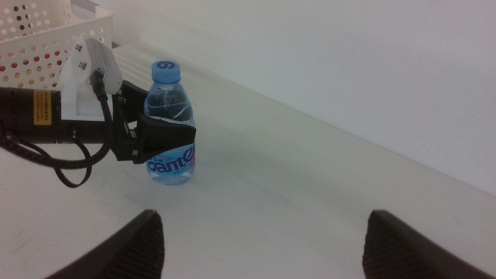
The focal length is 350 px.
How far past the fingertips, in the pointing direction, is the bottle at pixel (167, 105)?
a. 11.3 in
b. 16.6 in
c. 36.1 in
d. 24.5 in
a

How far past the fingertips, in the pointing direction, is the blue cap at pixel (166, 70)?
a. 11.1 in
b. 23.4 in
a

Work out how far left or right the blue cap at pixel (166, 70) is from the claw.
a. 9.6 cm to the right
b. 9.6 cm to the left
b

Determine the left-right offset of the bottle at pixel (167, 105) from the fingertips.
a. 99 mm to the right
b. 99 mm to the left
b

